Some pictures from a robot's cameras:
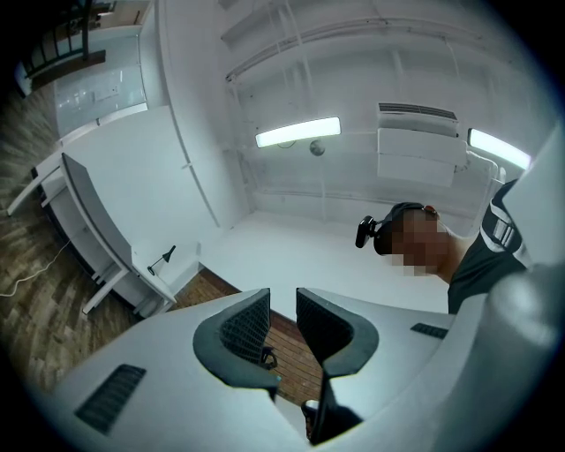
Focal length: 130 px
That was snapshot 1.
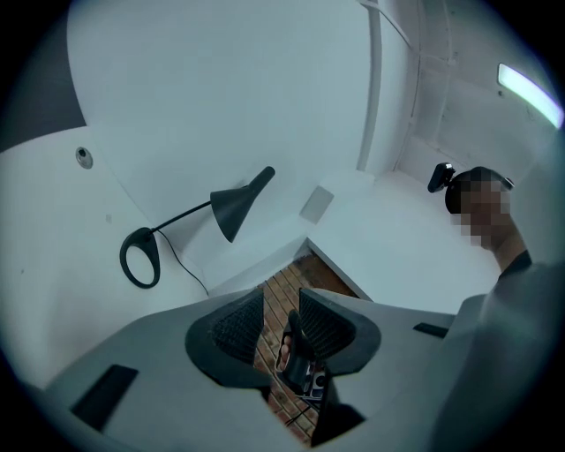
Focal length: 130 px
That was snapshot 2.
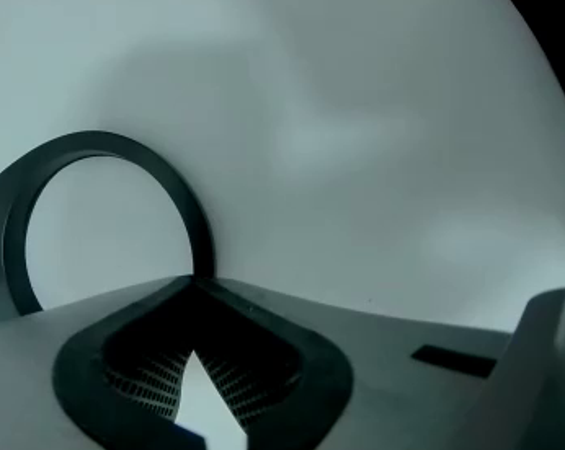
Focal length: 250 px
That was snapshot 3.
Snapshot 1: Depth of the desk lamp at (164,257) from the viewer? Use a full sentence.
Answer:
From where the picture was taken, the desk lamp at (164,257) is about 1.37 meters away.
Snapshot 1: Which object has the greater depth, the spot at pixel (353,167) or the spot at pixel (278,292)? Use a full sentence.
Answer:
As for the spot at pixel (353,167) and the spot at pixel (278,292), the farther away is the spot at pixel (353,167).
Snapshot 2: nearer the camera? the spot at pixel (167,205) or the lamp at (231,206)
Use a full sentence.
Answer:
In the depth comparison of the spot at pixel (167,205) and the lamp at (231,206), the closer one is the lamp at (231,206).
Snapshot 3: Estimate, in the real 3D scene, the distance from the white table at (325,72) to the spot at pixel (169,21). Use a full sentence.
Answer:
Measured point to point, the white table at (325,72) and the spot at pixel (169,21) are 0.09 meters apart.
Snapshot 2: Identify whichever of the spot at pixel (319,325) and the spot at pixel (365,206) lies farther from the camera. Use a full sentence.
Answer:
Looking at the spot at pixel (319,325) and the spot at pixel (365,206), the one further back is the spot at pixel (365,206).
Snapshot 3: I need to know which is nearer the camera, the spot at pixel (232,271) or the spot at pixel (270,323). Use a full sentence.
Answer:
In the depth comparison of the spot at pixel (232,271) and the spot at pixel (270,323), the closer one is the spot at pixel (270,323).
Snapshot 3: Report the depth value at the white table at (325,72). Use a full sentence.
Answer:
Seen from the camera, the white table at (325,72) lies at a depth of 0.11 meters.
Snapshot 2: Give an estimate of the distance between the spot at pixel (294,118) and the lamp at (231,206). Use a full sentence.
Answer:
The lamp at (231,206) lies at a distance from the spot at pixel (294,118) of about 0.44 meters.
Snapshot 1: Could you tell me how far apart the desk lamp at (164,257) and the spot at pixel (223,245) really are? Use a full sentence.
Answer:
Measured point to point, the desk lamp at (164,257) and the spot at pixel (223,245) are 0.90 meters apart.
